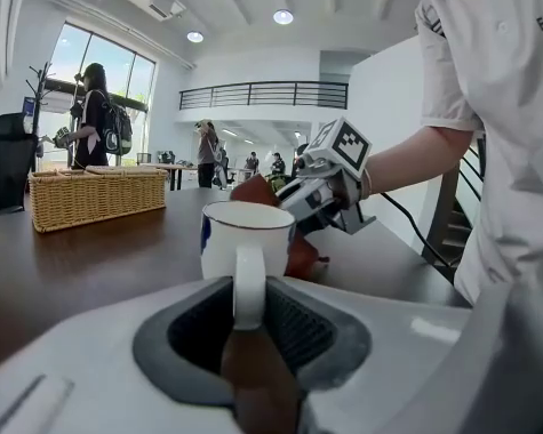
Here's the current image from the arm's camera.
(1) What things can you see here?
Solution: I can see a white cup, a woven basket, a dark table, grippers, a marker cube, a reddish-brown cloth-like item, several people, a backpack, windows and a balcony railing.
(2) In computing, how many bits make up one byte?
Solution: Eight bits
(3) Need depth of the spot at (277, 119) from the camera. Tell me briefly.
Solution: Roughly 4.89 metres.
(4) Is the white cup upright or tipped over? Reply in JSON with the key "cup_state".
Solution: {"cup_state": "upright"}
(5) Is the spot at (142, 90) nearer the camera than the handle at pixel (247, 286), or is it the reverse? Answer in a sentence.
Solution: The handle at pixel (247, 286) sits closer.
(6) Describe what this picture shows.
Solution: A gripper is at a white cup with a dark rim on a dark table, while a person in white works another gripper with a patterned marker cube beside it and other people stand in the bright room behind.
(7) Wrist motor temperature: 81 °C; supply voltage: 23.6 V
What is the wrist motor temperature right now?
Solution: The wrist motor is at 81 °C.
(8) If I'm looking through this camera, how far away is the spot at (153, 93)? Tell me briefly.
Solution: Maybe 4.37 metres.
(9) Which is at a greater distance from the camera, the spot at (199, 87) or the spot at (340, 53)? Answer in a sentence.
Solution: The farther one is the spot at (199, 87).
